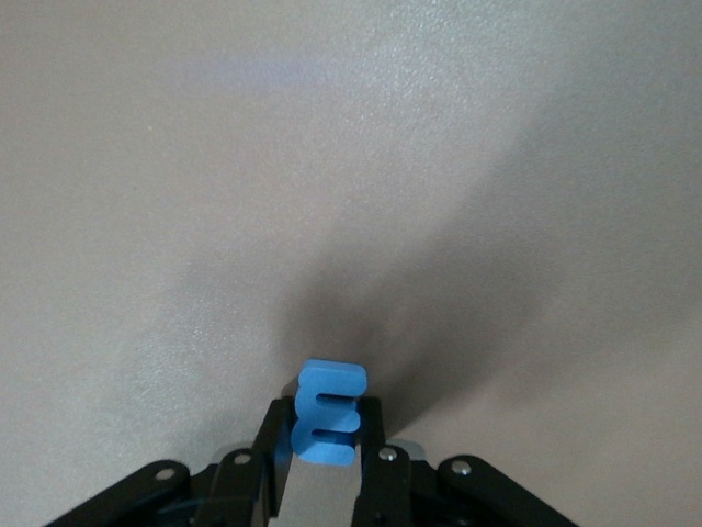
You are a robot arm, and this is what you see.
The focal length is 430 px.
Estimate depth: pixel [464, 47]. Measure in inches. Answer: roughly 5.2 inches
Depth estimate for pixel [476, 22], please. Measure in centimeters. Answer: roughly 13.2 centimeters
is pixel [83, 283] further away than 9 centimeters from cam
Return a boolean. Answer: true
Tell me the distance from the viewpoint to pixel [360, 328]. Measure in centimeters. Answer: roughly 15.0 centimeters
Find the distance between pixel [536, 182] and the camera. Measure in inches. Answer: roughly 5.4 inches
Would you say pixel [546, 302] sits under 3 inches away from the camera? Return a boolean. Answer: false
